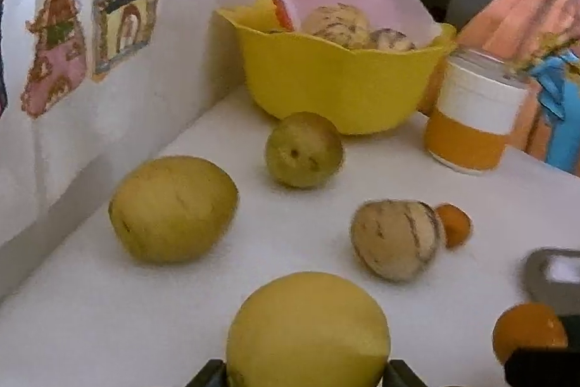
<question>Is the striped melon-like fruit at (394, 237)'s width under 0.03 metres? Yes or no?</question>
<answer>No.</answer>
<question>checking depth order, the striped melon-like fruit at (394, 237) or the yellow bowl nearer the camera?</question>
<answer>The striped melon-like fruit.</answer>
